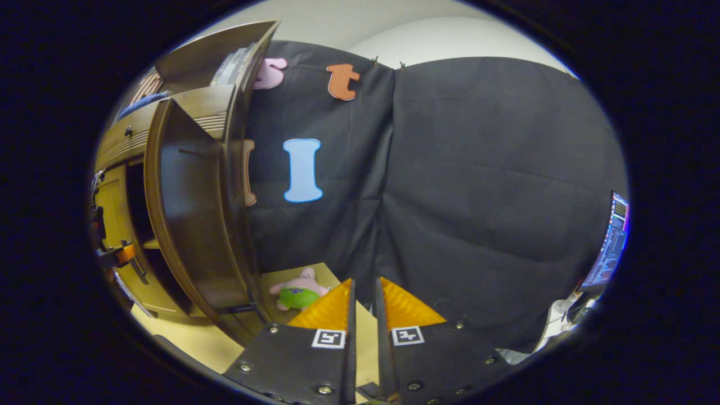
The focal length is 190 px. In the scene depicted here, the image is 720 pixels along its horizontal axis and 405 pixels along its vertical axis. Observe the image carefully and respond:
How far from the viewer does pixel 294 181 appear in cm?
71.3

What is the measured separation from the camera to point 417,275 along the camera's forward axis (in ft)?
2.735

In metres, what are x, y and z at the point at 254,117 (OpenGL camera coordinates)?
(-0.423, 0.406, -0.540)

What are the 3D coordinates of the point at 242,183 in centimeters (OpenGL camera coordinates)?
(-43.2, 10.0, -55.2)

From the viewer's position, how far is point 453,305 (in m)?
0.657

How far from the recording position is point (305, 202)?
764 mm

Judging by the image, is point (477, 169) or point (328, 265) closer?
point (477, 169)

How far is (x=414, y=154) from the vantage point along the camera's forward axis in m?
0.771

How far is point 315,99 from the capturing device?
652mm

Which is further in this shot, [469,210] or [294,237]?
[294,237]

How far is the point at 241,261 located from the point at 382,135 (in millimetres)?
872

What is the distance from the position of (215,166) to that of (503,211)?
2.652 ft

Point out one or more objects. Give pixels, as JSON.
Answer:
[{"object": "lit monitor", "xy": [610, 241]}, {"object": "pale floor", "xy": [197, 342]}]

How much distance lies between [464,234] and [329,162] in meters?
0.673

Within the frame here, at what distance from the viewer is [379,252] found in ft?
3.535

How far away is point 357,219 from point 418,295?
588mm

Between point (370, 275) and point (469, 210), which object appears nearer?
point (469, 210)

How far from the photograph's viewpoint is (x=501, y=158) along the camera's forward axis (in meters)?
0.460
